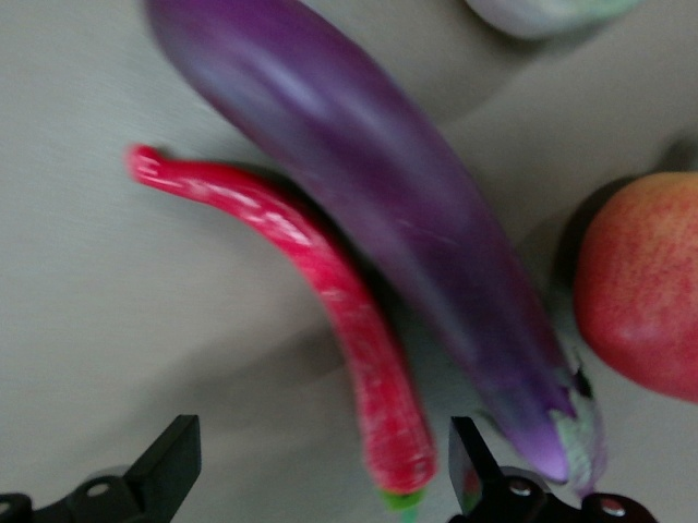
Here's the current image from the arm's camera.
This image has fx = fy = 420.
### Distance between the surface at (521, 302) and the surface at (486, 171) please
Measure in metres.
0.049

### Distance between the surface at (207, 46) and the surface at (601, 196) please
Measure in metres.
0.143

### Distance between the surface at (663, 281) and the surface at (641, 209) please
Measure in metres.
0.024

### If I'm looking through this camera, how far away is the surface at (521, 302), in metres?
0.132

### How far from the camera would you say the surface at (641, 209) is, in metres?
0.133

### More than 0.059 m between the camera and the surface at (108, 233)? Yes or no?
Yes.

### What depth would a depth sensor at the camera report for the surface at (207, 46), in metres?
0.099

